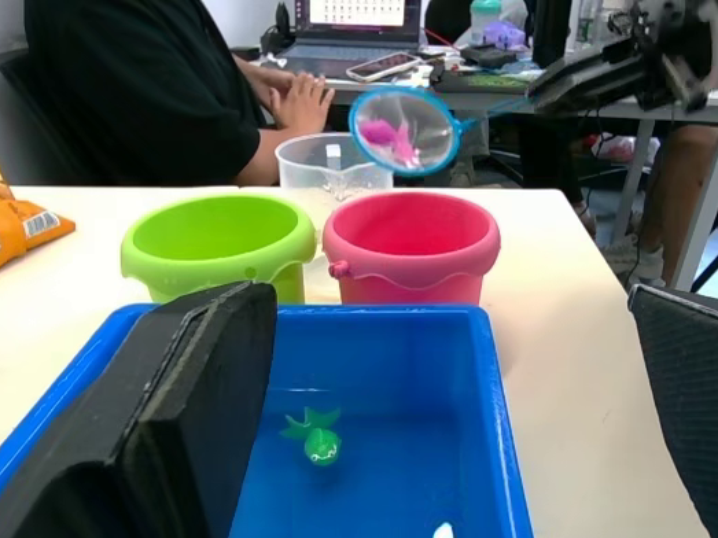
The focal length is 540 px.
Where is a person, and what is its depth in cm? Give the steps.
Pixel: (151, 83)
Endpoints: (35, 93), (332, 93)
Span in the image = 332 - 35 = 297 px
True span ≈ 45.8 cm
Distance = focal length × true span / span in the image = 540 × 45.8 / 297 = 83.3 cm
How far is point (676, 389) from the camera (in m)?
0.084
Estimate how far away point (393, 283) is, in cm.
31.3
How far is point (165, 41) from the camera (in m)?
0.785
